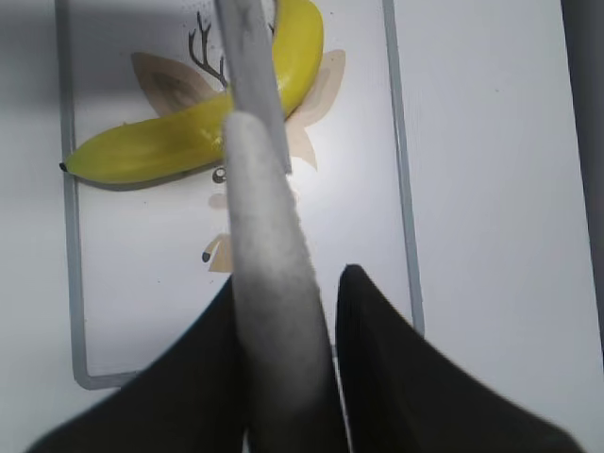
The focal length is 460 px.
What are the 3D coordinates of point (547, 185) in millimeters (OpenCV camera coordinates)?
(175, -17, 335)

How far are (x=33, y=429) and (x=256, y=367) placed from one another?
0.27 meters

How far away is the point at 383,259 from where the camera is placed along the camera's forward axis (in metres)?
0.31

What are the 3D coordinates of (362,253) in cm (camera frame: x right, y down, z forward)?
(4.0, 3.0, 31.1)

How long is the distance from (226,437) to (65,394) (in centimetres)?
25.7

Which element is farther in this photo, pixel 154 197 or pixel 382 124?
pixel 382 124

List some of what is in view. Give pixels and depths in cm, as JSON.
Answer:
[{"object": "banana", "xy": [199, 132], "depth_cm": 27.0}]

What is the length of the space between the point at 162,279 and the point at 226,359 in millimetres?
226

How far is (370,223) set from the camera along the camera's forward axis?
1.028 ft

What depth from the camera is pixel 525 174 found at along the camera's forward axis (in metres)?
0.33

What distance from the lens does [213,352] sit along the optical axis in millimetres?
81

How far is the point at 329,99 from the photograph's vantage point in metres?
0.32

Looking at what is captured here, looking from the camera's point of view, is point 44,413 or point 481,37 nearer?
point 44,413

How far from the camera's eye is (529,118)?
1.101 feet

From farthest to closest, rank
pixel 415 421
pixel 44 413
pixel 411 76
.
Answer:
pixel 411 76, pixel 44 413, pixel 415 421

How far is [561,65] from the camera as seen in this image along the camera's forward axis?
34.1 cm

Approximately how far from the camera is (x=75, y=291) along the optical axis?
285 millimetres

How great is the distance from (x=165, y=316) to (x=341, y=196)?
136mm
